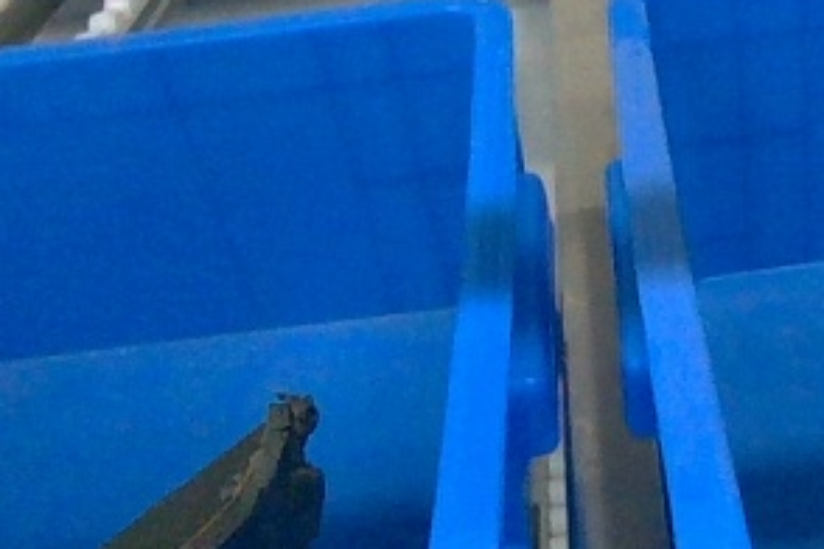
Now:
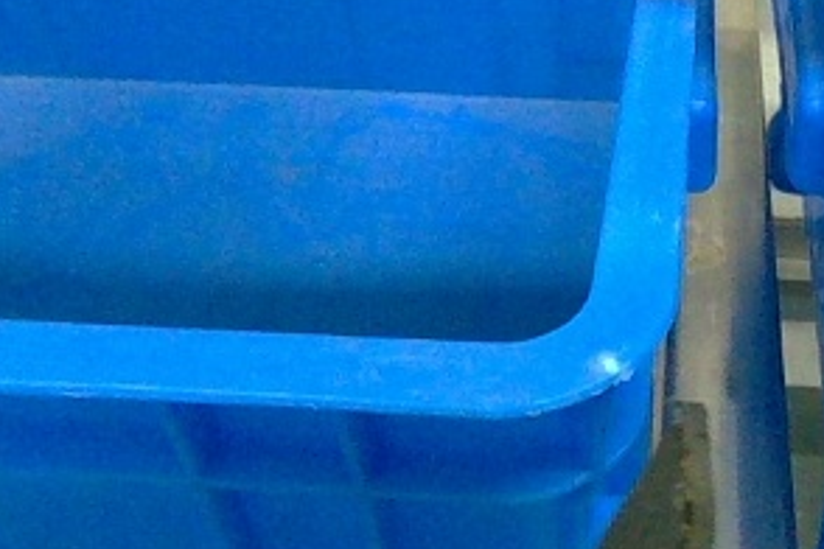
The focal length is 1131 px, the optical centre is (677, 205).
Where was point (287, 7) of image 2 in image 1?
[177, 267]
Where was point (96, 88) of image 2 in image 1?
[7, 369]
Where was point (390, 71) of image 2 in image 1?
[286, 307]
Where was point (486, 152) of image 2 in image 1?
[386, 374]
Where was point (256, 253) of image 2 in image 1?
hidden
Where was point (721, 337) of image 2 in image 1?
[621, 534]
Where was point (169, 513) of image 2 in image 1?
out of view
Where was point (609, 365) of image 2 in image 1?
out of view
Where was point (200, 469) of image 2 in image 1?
out of view
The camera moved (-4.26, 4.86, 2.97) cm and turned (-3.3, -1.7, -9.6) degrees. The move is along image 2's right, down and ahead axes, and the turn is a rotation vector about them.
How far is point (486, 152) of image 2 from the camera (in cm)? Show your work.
Same point in image 1: (386, 374)
Lens distortion: small
Without the rotation = (386, 374) rotated by (3.3, 1.7, 9.6) degrees = (405, 260)
Parallax in y = 260 - 152 = 108 px
Pixels from centre = 260 - 205 = 55 px
Depth = (focal length × move down - pixels from centre × move ahead) / parallax = (1131 × 4.86 - 55 × 2.97) / 108 = (5496.66 - 163.35) / 108 = 5333.31 / 108 = 49.4 cm
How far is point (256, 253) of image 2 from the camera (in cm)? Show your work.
Same point in image 1: hidden, so can't triangulate
Depth ≈ 44.3 cm
